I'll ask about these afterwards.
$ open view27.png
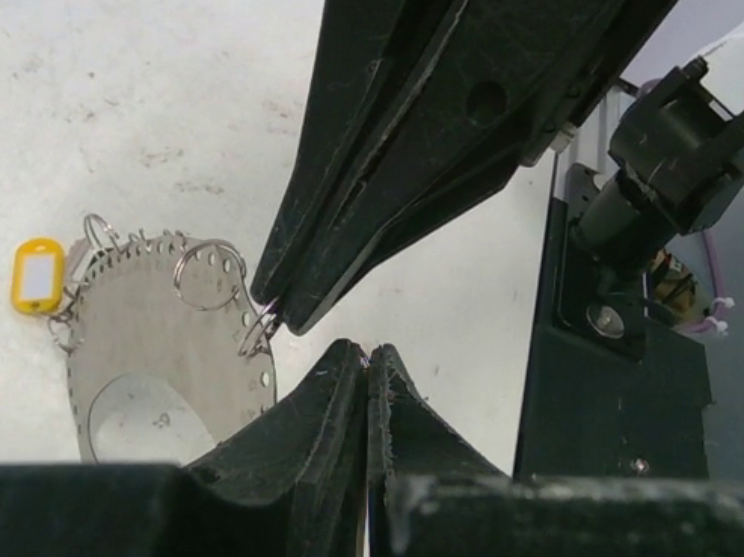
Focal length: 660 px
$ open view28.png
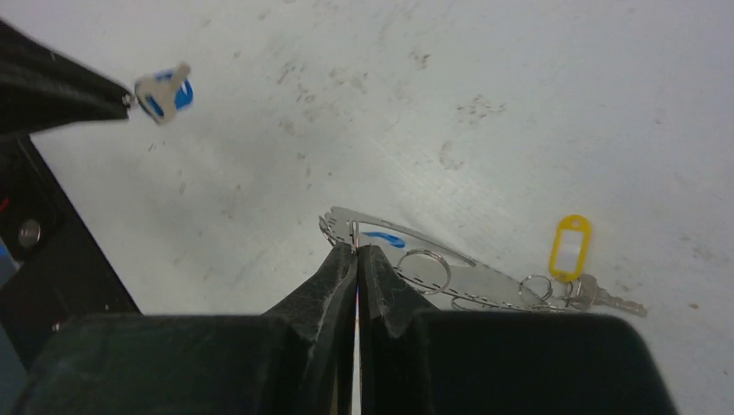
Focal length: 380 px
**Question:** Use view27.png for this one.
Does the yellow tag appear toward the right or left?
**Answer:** Left.

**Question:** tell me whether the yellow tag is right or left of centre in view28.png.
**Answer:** Right.

